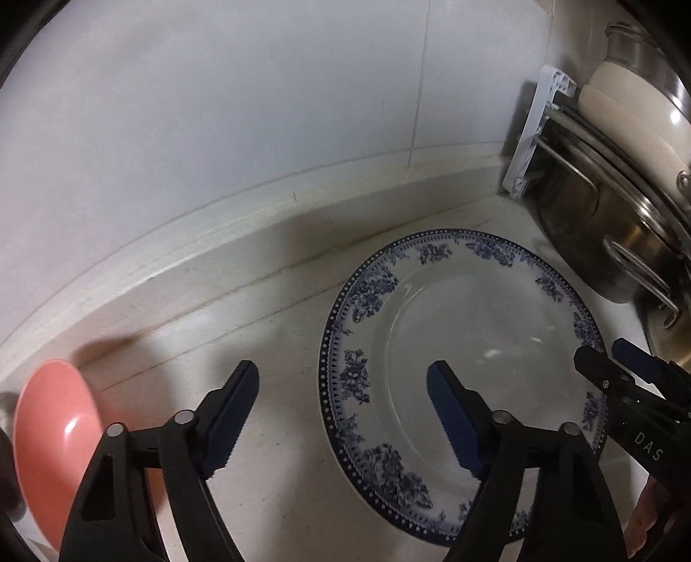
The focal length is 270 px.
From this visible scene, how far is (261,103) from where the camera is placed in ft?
0.342

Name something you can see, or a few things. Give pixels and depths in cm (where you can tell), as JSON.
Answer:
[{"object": "cream pot", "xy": [627, 107]}, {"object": "pink bowl", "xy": [55, 437]}, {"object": "white plastic board", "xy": [532, 133], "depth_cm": 17.2}, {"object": "tiled wall", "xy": [259, 107], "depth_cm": 10.5}]

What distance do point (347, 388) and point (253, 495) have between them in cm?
7.6

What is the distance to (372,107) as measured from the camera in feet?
0.442

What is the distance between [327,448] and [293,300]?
90 millimetres

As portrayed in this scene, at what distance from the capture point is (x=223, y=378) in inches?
5.21

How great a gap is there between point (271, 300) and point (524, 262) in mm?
191

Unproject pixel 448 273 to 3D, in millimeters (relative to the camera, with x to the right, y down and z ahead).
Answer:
(71, -6, 173)

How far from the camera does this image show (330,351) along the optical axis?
131mm

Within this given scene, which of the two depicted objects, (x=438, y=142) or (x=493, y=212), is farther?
(x=493, y=212)

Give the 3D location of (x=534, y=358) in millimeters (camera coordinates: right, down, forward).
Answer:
(126, 50, 139)

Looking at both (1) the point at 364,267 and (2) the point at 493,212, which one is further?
(2) the point at 493,212

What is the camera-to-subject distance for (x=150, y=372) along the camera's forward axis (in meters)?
0.129

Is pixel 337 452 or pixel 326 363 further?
pixel 326 363

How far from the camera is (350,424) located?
111 mm

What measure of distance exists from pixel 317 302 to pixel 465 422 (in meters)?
0.114

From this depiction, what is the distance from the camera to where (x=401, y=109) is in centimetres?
14.4

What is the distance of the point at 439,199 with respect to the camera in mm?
209
